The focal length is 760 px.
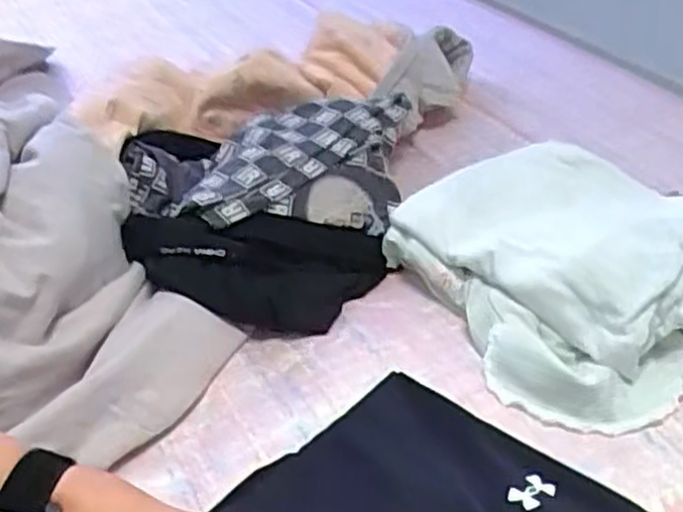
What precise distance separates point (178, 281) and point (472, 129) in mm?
472

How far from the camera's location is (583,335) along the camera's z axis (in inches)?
25.62

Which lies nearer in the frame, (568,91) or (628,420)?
(628,420)

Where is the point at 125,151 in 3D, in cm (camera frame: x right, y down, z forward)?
(-21.3, -10.3, 74.7)

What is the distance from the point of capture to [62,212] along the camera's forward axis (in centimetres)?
62.3

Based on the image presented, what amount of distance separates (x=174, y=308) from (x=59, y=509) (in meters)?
0.34

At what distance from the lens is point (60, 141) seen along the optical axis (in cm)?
69.0

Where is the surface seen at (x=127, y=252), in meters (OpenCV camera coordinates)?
(-0.191, -0.003, 0.677)

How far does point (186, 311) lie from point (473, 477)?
0.28m

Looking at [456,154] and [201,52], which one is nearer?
[456,154]

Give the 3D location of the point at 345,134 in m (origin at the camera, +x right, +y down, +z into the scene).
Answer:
(0.004, -0.128, 0.798)

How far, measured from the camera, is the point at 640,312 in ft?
2.08

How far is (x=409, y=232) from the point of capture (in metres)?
0.74

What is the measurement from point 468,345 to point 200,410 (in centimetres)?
24.4

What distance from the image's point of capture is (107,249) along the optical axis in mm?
646

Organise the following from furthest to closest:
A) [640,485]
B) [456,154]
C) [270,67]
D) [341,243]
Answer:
[456,154] > [270,67] > [341,243] > [640,485]

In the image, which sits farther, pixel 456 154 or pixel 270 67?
pixel 456 154

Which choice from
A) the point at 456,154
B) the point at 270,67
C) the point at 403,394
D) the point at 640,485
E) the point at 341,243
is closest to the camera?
the point at 640,485

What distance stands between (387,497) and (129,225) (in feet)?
1.09

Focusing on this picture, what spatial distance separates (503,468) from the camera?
544mm

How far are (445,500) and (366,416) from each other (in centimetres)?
10.4

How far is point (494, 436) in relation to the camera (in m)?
0.57

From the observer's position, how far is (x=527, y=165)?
0.79m
